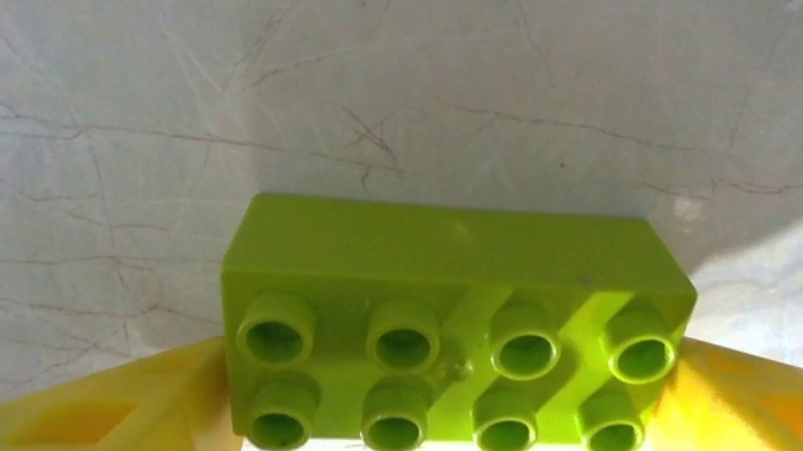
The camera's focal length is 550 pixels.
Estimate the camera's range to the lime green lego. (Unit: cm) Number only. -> 6.9
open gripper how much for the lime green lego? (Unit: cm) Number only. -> 3.5
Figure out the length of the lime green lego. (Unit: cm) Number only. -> 6.3
